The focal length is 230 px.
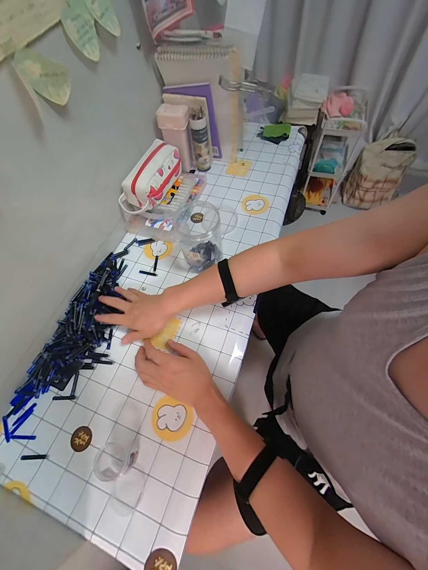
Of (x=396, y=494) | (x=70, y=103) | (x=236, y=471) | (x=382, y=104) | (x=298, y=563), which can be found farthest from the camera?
(x=382, y=104)

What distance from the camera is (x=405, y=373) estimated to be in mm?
223

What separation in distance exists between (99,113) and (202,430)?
2.290 ft

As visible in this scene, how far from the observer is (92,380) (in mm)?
477

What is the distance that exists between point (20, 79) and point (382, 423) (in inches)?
25.70

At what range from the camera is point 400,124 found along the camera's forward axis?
1421 millimetres

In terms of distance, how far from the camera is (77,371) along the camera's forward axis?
0.48 meters

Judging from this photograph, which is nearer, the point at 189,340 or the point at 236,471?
the point at 236,471

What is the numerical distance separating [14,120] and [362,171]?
1.84m

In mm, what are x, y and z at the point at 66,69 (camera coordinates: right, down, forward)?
(-240, -350, 366)

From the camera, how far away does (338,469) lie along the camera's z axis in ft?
0.94

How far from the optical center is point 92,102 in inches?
18.66

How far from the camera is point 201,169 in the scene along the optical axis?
30.22 inches

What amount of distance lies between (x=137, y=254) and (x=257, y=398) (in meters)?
0.88

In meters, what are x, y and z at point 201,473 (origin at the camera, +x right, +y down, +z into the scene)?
(-0.022, 0.325, 0.389)

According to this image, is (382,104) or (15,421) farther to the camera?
(382,104)

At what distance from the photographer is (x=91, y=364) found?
0.49 metres

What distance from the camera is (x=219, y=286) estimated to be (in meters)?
0.42

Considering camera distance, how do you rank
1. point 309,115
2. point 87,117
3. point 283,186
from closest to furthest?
point 87,117
point 283,186
point 309,115

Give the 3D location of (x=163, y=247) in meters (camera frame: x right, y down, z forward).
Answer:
(-0.142, -0.106, 0.630)

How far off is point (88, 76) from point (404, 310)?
66.6 centimetres

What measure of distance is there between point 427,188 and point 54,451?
2.282ft
